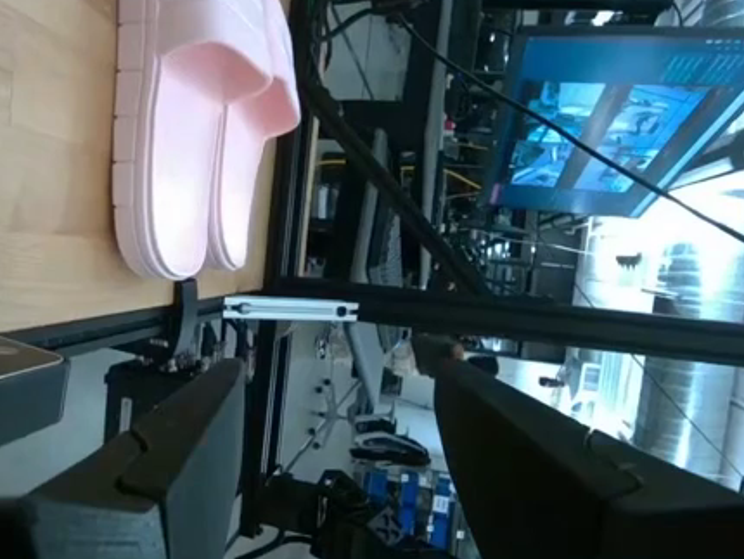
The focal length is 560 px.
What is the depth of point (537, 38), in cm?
91.7
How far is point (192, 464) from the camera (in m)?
0.069
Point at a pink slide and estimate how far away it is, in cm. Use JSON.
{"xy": [262, 118], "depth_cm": 43.2}
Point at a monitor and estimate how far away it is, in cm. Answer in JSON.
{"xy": [646, 87], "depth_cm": 97.1}
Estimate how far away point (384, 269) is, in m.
0.890
